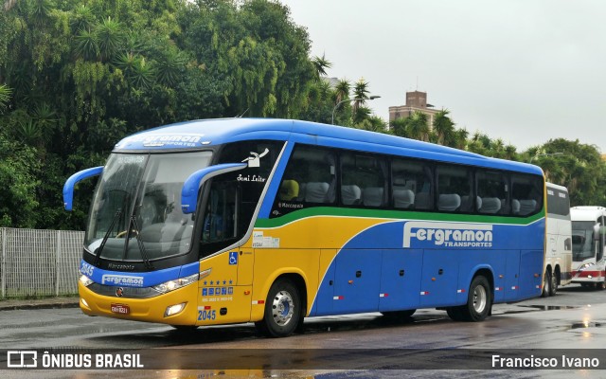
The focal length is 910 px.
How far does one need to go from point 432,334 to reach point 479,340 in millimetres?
1206

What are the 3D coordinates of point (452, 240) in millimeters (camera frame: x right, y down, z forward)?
(3214, 1092, 19672)

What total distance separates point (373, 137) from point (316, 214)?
239cm

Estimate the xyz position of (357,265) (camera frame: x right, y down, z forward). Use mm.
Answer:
(1016, 1422, 17031)

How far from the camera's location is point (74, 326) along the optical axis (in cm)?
1720

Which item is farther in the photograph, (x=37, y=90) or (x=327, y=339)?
(x=37, y=90)

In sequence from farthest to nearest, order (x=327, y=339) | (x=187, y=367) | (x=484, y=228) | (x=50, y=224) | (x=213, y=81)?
(x=213, y=81)
(x=50, y=224)
(x=484, y=228)
(x=327, y=339)
(x=187, y=367)

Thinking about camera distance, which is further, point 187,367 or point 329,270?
point 329,270

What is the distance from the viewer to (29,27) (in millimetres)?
32594

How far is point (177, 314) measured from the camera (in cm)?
1359

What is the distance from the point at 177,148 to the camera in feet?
47.1

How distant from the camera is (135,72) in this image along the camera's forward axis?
112ft

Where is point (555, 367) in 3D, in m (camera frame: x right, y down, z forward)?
(3.35, 2.36, 12.12)

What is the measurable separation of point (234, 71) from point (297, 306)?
2426cm

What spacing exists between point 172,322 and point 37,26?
21.8m

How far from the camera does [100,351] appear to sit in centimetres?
1277

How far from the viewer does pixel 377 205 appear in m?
17.5

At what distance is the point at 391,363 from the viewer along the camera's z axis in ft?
39.6

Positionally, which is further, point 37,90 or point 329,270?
point 37,90

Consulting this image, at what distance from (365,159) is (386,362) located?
578 centimetres

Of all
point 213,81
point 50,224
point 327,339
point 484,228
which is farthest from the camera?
point 213,81

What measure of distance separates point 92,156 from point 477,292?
57.6ft

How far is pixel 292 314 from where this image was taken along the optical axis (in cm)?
1555
